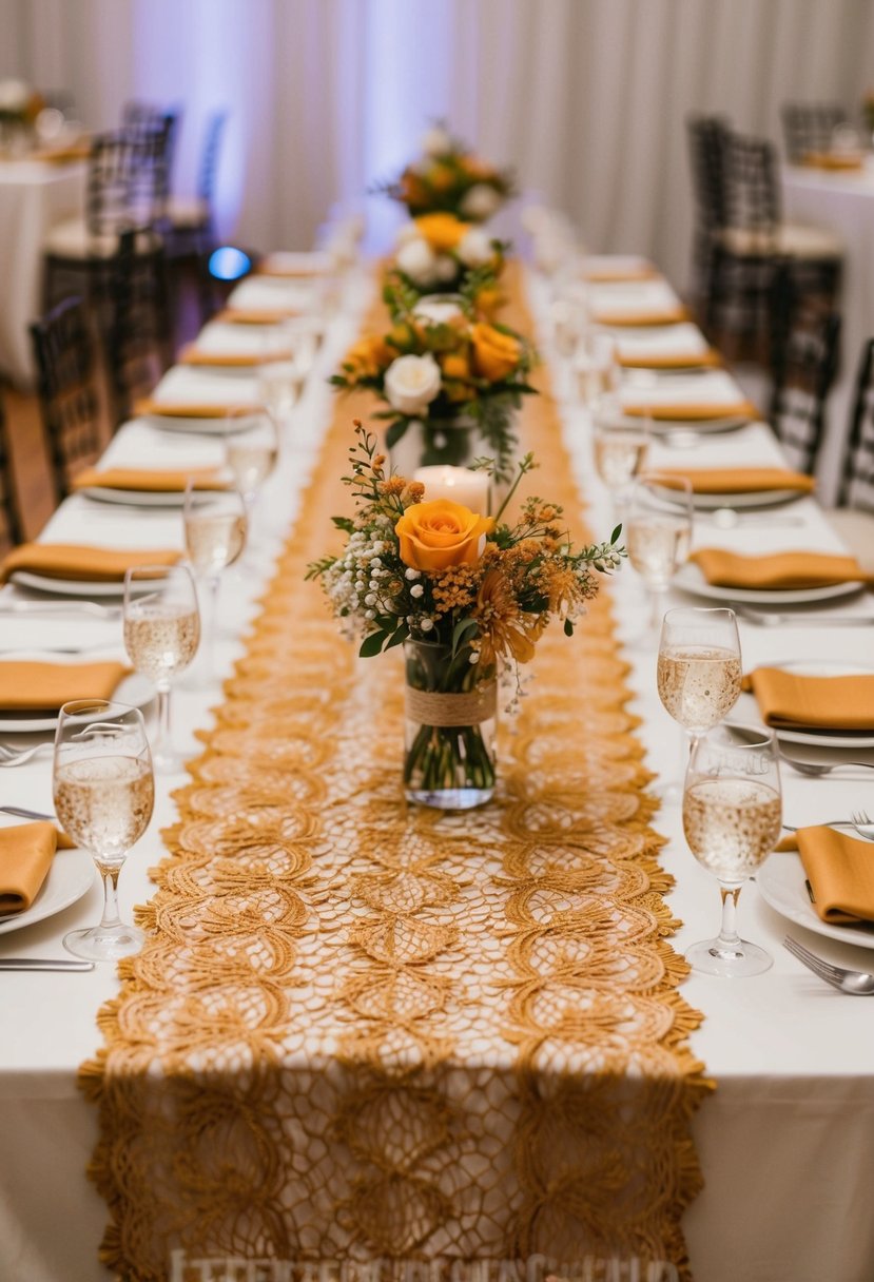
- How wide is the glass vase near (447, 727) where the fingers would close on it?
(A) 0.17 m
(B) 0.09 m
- B
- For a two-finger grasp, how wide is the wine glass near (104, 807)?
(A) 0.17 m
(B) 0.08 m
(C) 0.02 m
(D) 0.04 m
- B
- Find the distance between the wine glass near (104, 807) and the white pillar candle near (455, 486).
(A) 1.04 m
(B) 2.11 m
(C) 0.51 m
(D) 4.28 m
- C
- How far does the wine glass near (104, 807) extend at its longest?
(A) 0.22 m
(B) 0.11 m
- A
